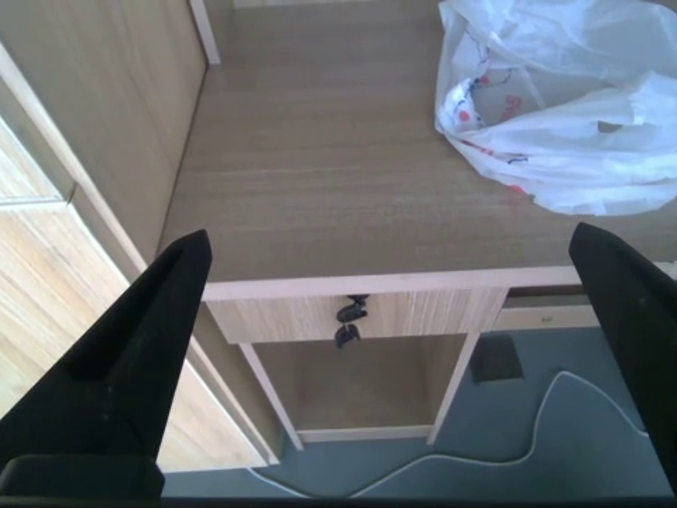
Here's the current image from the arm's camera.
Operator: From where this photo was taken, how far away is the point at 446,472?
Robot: about 94.3 centimetres
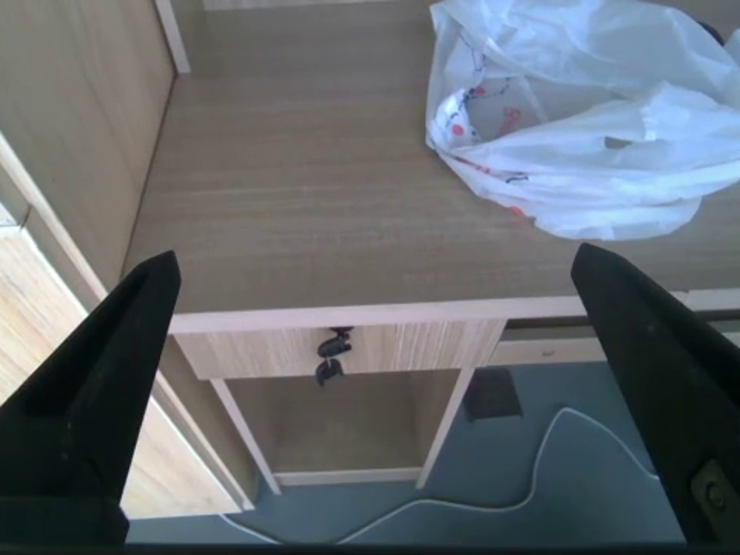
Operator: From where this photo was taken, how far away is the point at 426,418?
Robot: about 81.4 centimetres
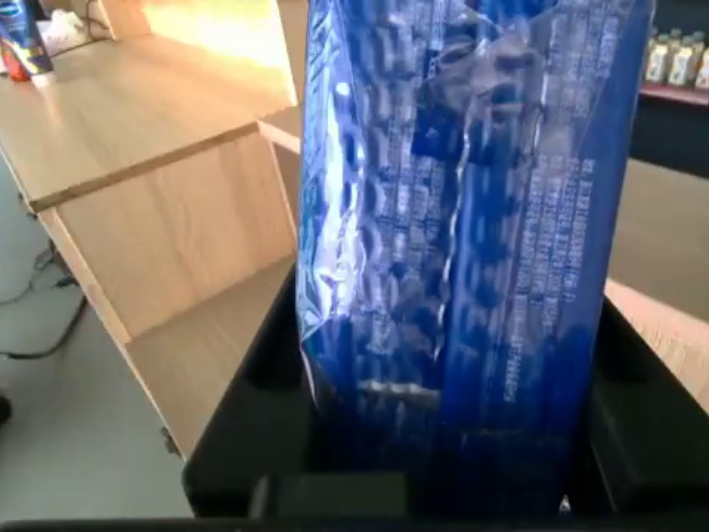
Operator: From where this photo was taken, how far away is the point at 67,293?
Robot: about 235.1 centimetres
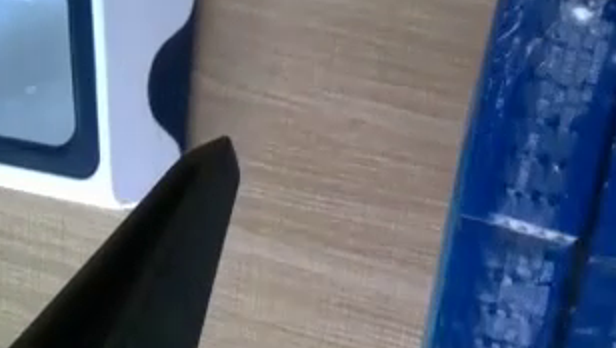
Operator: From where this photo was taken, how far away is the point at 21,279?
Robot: about 37.2 centimetres
